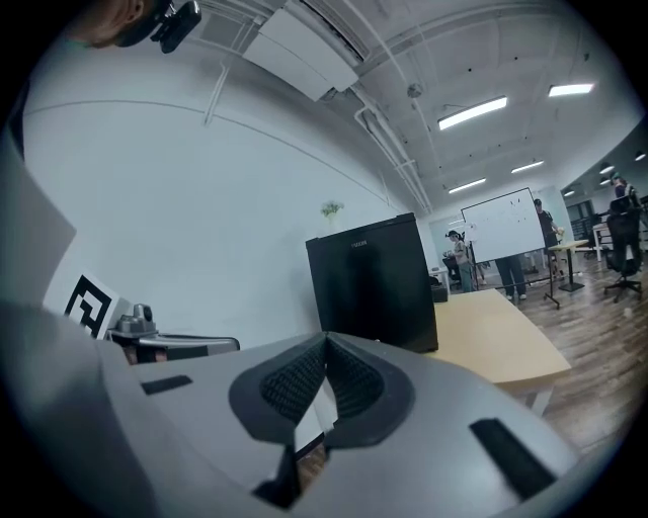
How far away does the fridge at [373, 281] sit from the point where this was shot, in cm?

About 49.8 cm.

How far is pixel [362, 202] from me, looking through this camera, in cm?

About 175.3 cm.

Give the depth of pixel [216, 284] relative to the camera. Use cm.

About 55.6 cm.

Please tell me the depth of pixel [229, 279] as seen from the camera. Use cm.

About 60.1 cm.

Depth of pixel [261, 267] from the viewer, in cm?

About 72.3 cm.

